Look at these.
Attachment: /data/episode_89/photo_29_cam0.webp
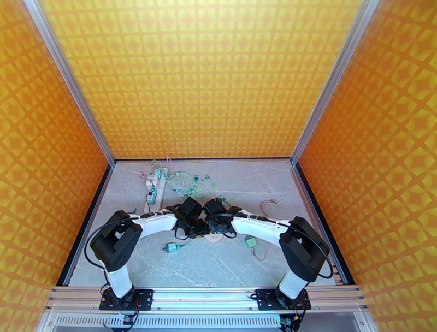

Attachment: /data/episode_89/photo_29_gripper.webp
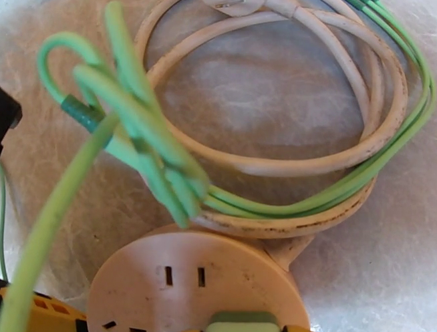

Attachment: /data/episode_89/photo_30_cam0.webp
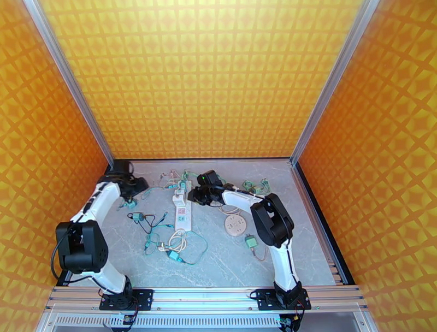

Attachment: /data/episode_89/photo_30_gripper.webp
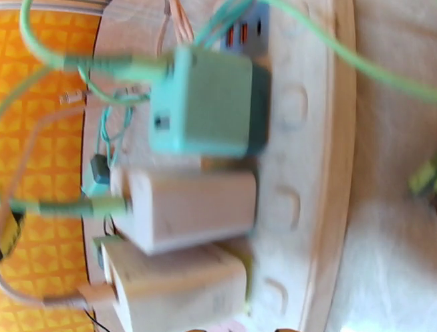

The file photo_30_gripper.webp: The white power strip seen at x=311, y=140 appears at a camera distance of 105 millimetres.
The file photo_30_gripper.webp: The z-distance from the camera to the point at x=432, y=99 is 90 millimetres.
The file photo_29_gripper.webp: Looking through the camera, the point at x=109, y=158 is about 135 millimetres away.
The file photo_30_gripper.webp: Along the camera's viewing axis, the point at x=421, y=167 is 95 millimetres out.
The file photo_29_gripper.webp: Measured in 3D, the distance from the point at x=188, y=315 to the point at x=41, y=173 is 115 millimetres.
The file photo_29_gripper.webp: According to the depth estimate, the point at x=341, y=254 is 120 millimetres from the camera.
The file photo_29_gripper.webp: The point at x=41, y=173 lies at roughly 141 millimetres from the camera.
